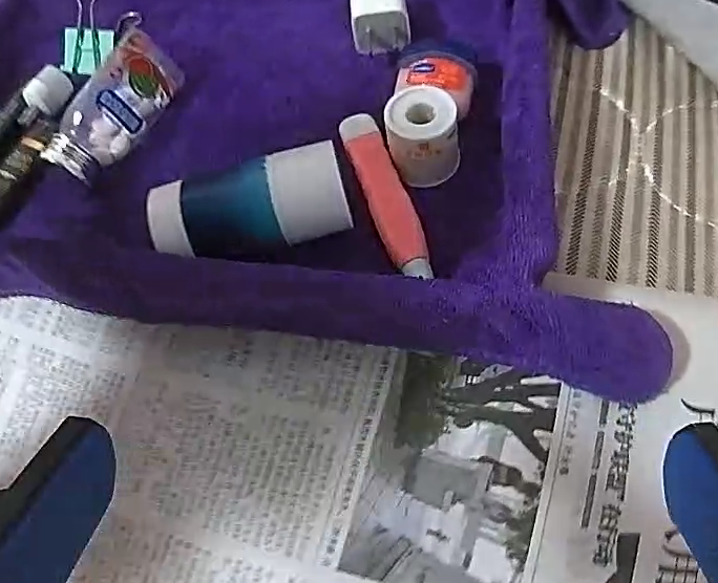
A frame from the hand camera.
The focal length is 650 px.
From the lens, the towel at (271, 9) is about 13 inches away.
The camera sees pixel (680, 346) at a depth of 8 inches.
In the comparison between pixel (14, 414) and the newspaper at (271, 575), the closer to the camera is the newspaper at (271, 575).
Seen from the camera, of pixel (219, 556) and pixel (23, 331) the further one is pixel (23, 331).
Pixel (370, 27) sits 11 inches from the camera.
